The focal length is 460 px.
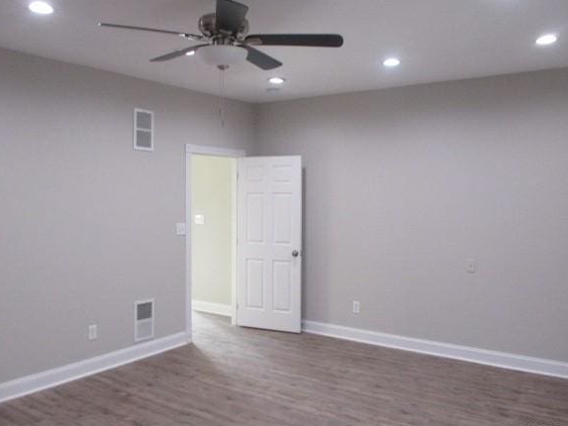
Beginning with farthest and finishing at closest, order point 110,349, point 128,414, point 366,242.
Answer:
point 366,242 → point 110,349 → point 128,414

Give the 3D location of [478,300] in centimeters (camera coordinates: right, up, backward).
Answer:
(186, -84, -448)

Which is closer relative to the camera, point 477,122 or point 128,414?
point 128,414

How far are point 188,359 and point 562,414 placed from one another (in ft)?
10.3

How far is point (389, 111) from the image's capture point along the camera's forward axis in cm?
491

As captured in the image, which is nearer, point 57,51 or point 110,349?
point 57,51

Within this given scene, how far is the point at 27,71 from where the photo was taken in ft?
11.8

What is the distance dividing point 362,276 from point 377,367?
105 cm

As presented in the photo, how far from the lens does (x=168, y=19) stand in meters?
2.93

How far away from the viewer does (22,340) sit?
360 centimetres

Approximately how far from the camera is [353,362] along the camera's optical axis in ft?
14.6

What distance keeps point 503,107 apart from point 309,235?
2410 mm

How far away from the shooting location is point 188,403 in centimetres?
352

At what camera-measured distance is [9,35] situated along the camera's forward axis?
3.17 m

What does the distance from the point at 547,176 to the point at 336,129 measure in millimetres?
2147

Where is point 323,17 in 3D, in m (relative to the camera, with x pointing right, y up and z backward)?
(0.24, 1.23, -2.89)

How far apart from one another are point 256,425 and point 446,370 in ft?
6.54

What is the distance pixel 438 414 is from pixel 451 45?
2706 millimetres

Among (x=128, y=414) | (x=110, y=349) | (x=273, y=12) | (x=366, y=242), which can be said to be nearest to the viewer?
(x=273, y=12)

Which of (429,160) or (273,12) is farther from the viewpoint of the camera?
(429,160)

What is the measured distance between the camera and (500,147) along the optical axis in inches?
172

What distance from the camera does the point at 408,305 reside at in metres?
4.84

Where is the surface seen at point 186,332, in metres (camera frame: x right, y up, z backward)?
(-1.04, -1.28, -4.95)
